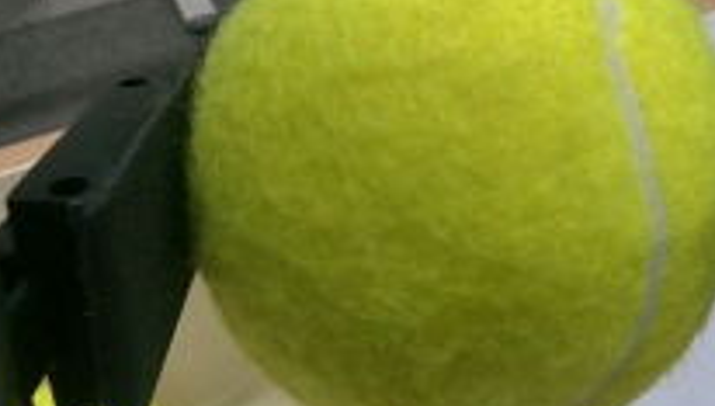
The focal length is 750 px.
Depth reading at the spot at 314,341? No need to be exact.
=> 3 inches
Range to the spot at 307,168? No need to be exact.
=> 3 inches
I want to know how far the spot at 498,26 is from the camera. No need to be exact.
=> 3 inches
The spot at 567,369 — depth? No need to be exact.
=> 3 inches
